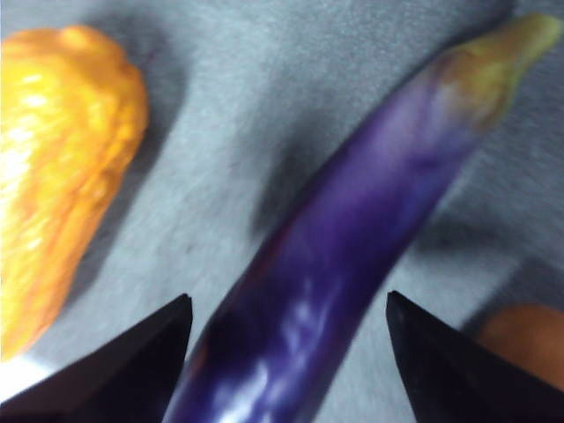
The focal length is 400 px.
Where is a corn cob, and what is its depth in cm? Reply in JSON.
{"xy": [53, 176], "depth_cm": 12.1}
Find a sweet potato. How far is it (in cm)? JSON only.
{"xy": [520, 338], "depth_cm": 12.0}
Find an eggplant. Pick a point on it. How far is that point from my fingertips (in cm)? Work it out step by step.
Where the fingertips would meet: at (292, 305), depth ≈ 12.3 cm
Eggplant: at (352, 256), depth ≈ 11.8 cm
Ahead = object depth − fingertip depth = 11.8 − 12.3 = -0.5 cm
Right of the fingertips ≈ 1.8 cm
Down from the fingertips ≈ -1.6 cm
Total distance = √(ahead² + right² + down²) = √((-0.5)² + 1.8² + (-1.6)²) = 2.5 cm
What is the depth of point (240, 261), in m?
0.16
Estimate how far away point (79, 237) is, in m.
0.14
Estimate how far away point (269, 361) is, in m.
0.10
